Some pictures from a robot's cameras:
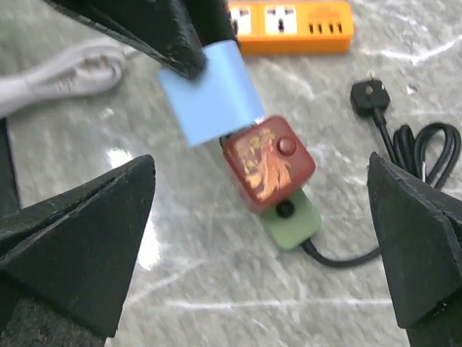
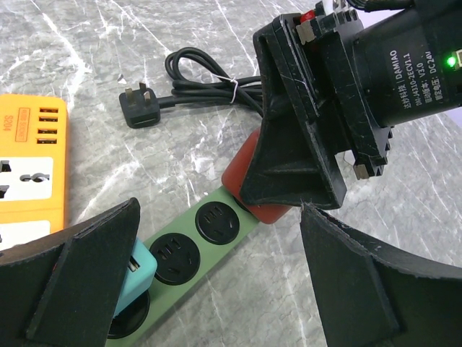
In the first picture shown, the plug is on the right.
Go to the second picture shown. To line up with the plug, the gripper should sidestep left.
